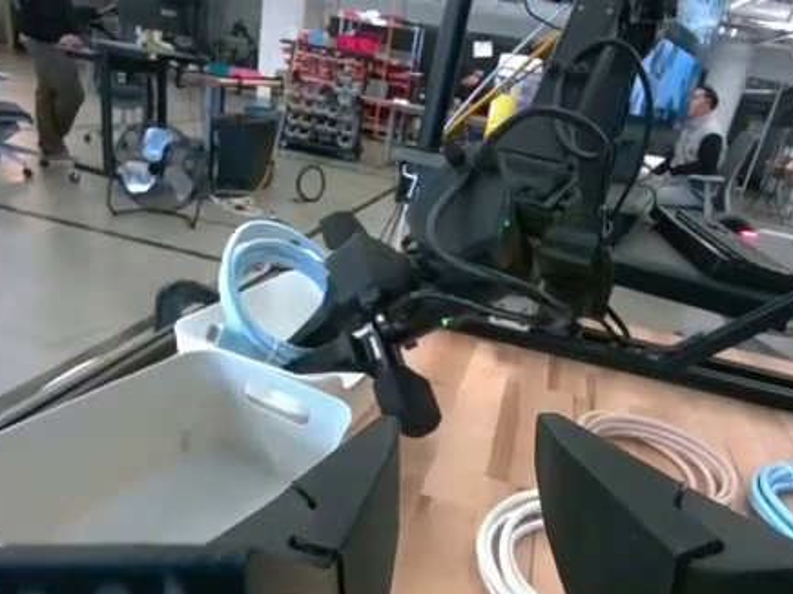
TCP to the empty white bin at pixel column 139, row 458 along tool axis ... 0.25 meters.
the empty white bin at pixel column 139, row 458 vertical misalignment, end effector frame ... Down: 0.16 meters.
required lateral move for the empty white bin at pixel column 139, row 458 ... Left.
